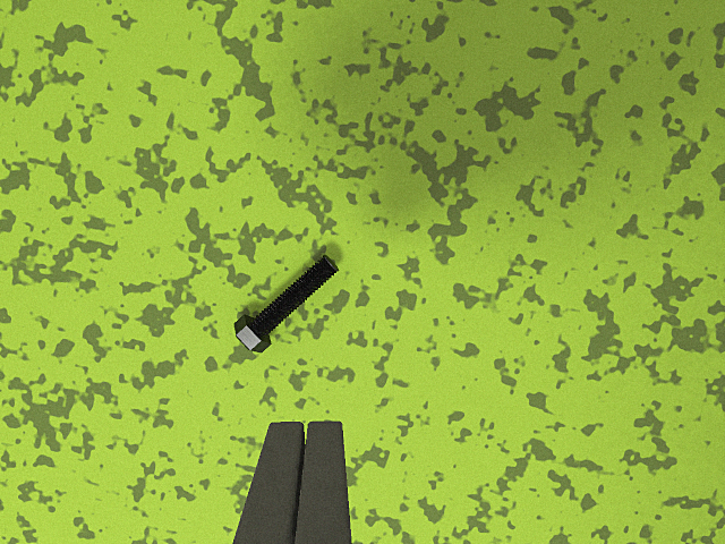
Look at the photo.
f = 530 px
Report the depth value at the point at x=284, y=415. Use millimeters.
Roughly 198 millimeters
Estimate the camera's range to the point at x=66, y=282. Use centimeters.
Roughly 19.4 centimeters
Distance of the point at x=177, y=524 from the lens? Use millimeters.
Roughly 204 millimeters
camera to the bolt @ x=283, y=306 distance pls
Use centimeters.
Roughly 18.3 centimeters
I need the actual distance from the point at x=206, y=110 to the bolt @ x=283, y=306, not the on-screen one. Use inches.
Roughly 2.9 inches
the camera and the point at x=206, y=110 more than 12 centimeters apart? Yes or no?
Yes
